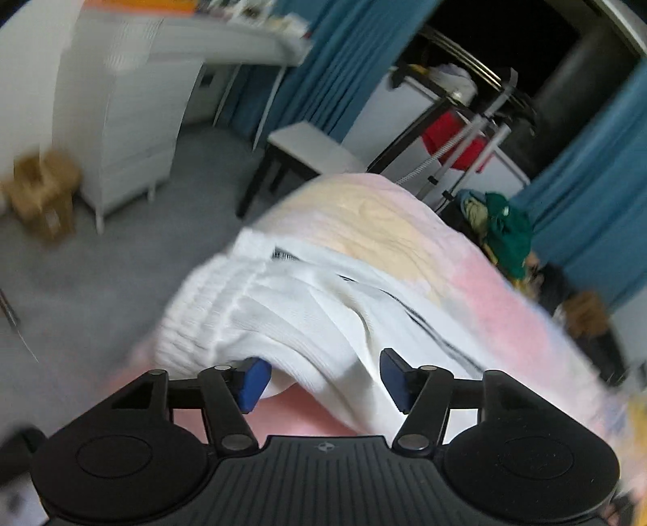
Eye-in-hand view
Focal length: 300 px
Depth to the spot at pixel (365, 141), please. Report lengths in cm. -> The spot at pixel (365, 141) sits about 178.7cm away.
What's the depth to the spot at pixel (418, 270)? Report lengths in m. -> Maybe 0.473m.
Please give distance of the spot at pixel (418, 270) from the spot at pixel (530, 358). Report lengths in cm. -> About 42.6cm.
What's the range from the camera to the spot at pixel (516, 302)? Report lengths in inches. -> Roughly 27.4in.
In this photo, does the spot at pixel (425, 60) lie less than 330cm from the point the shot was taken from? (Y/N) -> Y
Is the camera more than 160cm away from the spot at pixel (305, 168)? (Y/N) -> N
